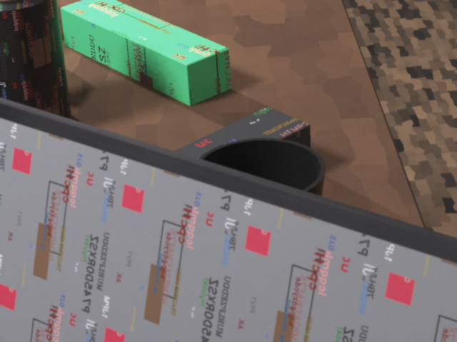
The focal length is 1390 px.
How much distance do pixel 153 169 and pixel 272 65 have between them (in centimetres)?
55.4

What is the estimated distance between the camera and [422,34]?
3.40 meters

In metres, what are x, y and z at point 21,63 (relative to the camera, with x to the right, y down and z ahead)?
(-0.162, -0.084, 1.092)

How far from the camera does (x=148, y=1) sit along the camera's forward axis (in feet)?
4.53

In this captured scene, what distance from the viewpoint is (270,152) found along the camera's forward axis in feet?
3.01

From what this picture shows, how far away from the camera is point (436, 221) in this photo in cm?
263.1

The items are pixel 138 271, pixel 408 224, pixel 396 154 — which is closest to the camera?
pixel 408 224

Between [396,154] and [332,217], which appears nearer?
[332,217]

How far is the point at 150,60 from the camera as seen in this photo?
1.19m

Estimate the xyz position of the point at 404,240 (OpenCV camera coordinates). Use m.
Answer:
(0.077, 0.031, 0.612)

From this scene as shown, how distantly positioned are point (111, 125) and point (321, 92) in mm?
181

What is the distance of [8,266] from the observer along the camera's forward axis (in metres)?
0.76

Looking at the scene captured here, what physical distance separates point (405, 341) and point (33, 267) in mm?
224

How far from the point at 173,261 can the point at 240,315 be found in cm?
4.6

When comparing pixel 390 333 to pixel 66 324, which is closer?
pixel 390 333

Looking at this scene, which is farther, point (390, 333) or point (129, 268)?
point (129, 268)

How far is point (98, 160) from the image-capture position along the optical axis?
71.0 centimetres

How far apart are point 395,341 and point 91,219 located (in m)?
0.18

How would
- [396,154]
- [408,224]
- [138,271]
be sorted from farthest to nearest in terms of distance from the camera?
[396,154], [138,271], [408,224]

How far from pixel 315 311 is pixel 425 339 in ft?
0.19

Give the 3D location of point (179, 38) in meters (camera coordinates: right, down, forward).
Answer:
(-0.042, -0.114, 1.197)

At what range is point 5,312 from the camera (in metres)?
0.76

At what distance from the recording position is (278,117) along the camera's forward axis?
3.466 ft
